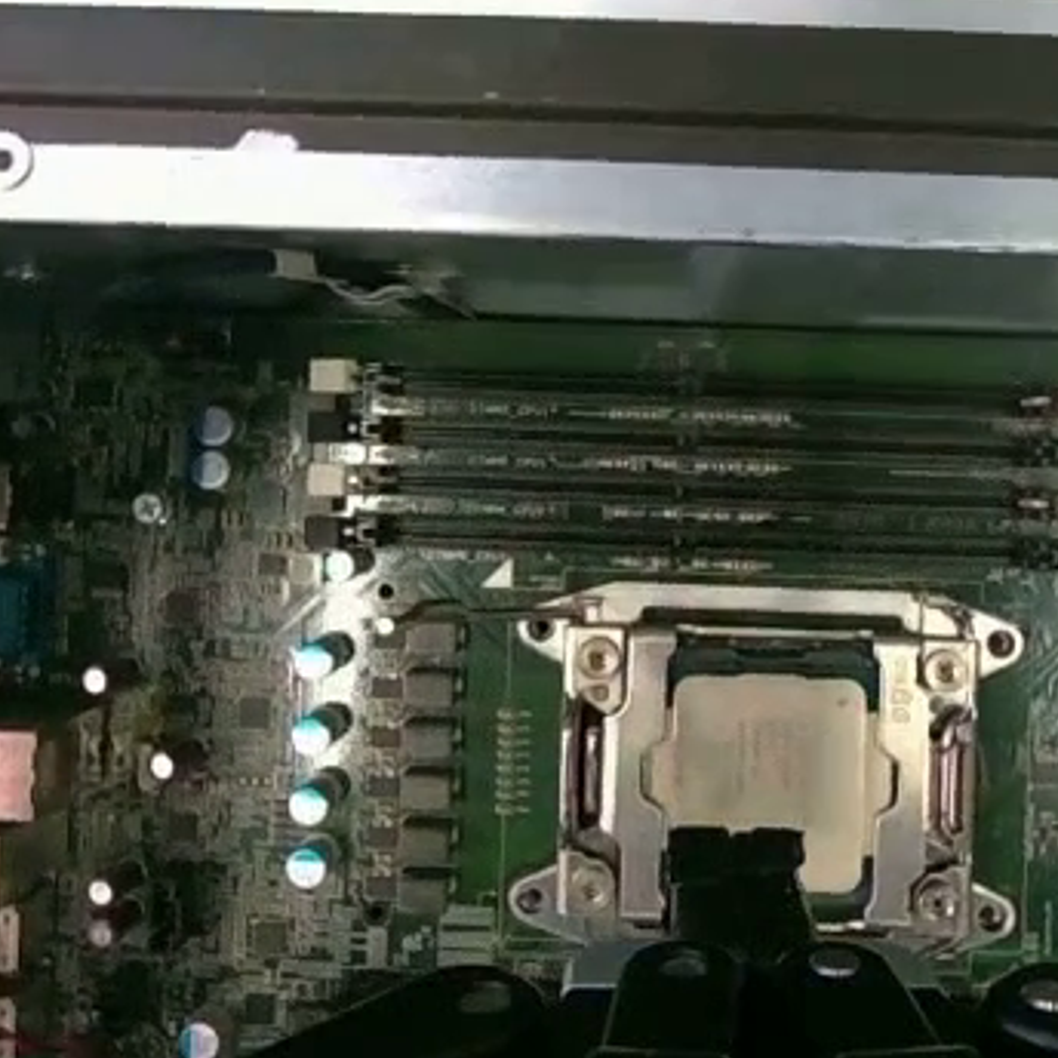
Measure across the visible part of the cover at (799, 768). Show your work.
Real span ≈ 8.4 cm
Opposite edges: (556, 760), (977, 774)
Span in pixels = √((977 − 556)² + (774 − 760)²) = 421 px
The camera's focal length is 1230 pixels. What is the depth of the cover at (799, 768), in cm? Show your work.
Depth = focal length × real span ÷ span in pixels = 1230 × 8.4 ÷ 421 = 24.5 cm
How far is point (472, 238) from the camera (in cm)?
10.6
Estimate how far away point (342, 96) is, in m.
0.103
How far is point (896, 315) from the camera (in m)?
0.239
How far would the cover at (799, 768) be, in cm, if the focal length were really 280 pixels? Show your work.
Depth = focal length × real span ÷ span in pixels = 280 × 8.4 ÷ 421 = 5.6 cm
